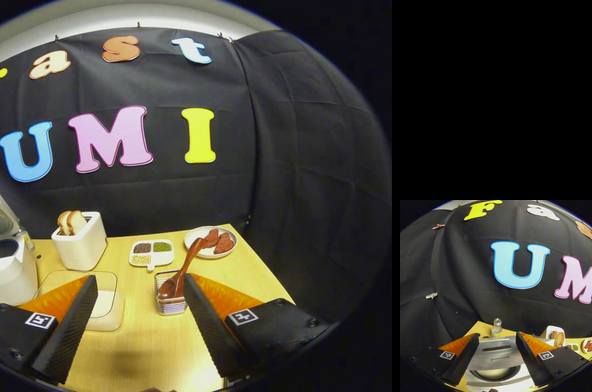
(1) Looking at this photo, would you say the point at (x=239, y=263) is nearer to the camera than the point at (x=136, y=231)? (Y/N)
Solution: Y
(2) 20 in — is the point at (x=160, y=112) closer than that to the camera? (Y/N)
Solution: N
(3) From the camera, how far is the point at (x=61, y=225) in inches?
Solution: 16.6 in
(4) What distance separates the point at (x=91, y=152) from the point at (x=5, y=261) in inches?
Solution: 24.3 in
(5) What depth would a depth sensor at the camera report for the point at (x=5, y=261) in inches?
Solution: 7.9 in
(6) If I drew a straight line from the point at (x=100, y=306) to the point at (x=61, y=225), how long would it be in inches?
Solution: 12.4 in
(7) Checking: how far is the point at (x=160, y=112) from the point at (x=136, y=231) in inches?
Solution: 26.4 in
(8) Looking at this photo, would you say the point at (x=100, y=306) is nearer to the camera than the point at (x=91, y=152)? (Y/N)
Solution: Y
